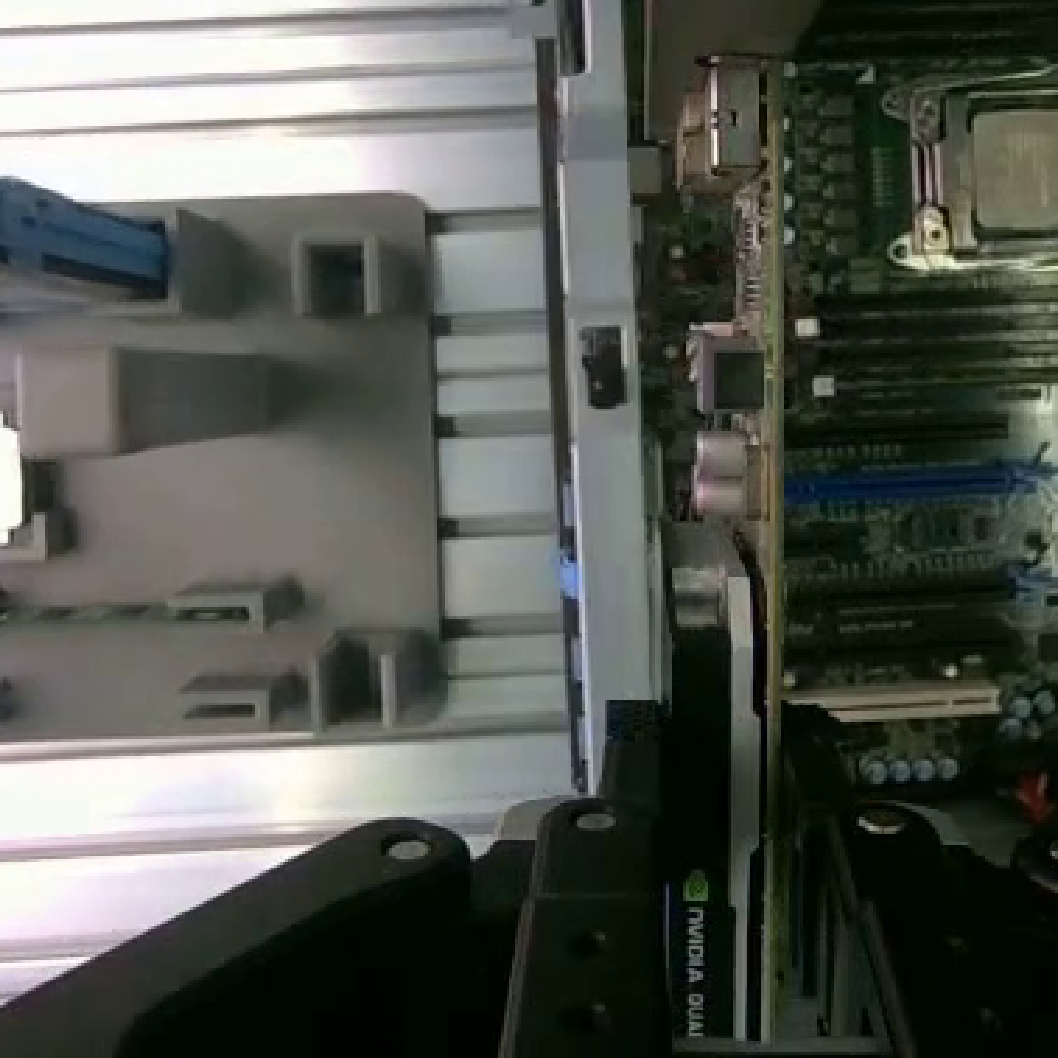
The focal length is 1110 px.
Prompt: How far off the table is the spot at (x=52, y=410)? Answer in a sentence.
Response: Relative to the table, the height of the spot at (x=52, y=410) is 0.147 m.

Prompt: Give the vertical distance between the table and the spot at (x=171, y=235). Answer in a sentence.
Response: Relative to the table, the height of the spot at (x=171, y=235) is 0.045 m.

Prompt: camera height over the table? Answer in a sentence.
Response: The camera is 0.433 m above the table.

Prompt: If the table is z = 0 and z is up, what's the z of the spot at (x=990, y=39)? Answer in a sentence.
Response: Relative to the table, the height of the spot at (x=990, y=39) is 0.019 m.

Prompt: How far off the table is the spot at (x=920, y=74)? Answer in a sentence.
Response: Relative to the table, the height of the spot at (x=920, y=74) is 0.018 m.

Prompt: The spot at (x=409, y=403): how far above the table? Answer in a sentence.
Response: Relative to the table, the height of the spot at (x=409, y=403) is 0.000 m.

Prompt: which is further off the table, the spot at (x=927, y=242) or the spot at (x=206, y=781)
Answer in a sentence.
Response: Of the spot at (x=927, y=242) and the spot at (x=206, y=781), the spot at (x=927, y=242) is higher.

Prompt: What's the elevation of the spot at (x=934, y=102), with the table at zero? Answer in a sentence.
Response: Measured up from the table, the spot at (x=934, y=102) is at 0.022 m.

